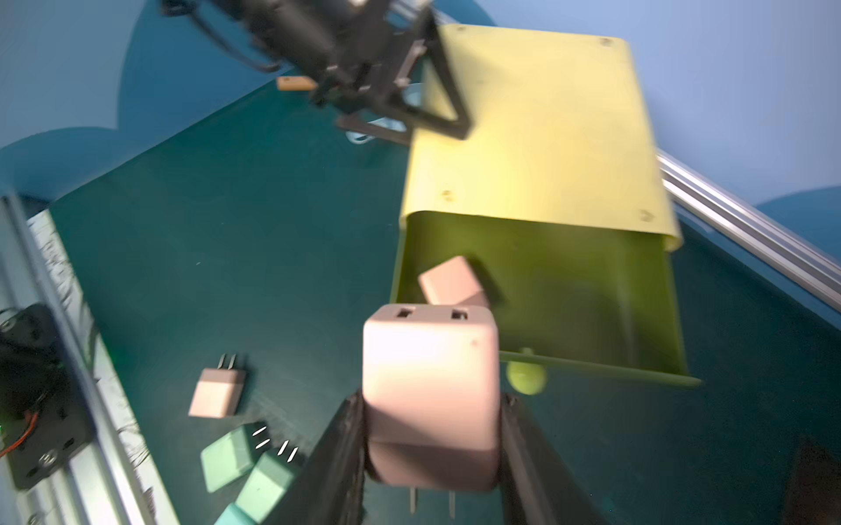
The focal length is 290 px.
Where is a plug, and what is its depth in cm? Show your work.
Location: (217, 392)
Edge pixels: (199, 380), (240, 393)
Apparent size = sqrt((240 - 199)^2 + (393 - 380)^2) = 43 px
Actual size: about 4.8 cm
Depth = focal length * actual size / apparent size = 290 * 4.8 / 43 = 32.4 cm
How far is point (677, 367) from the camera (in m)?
0.20
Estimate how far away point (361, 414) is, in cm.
8.6
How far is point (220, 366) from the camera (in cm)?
36.6
